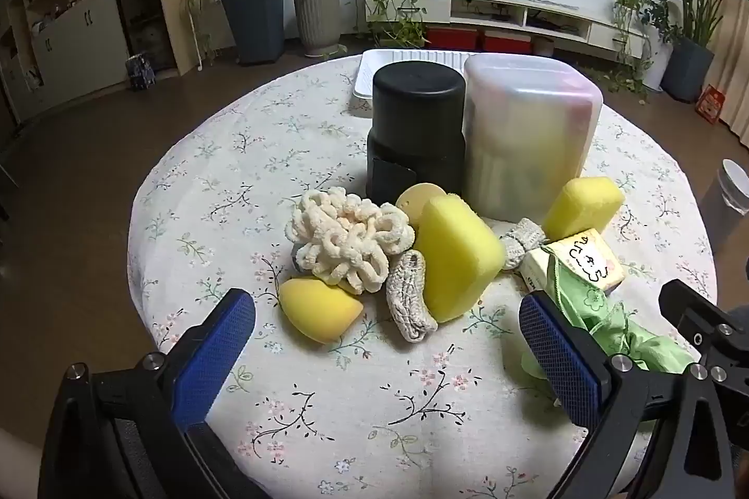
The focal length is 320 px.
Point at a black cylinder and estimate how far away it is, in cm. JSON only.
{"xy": [415, 140], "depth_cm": 22.2}
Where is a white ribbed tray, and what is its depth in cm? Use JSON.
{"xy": [375, 59], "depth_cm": 50.7}
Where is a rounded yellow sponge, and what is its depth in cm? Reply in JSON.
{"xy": [319, 309], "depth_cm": 17.5}
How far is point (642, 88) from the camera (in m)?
1.658
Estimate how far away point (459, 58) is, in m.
0.505
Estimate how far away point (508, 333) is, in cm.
19.3
